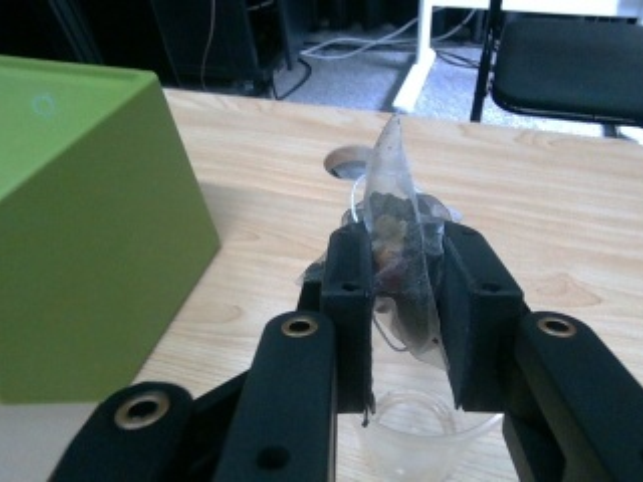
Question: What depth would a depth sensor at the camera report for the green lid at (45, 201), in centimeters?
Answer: 18.2

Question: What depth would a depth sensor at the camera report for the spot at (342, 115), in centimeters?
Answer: 42.5

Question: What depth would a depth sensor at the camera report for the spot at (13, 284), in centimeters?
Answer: 17.6

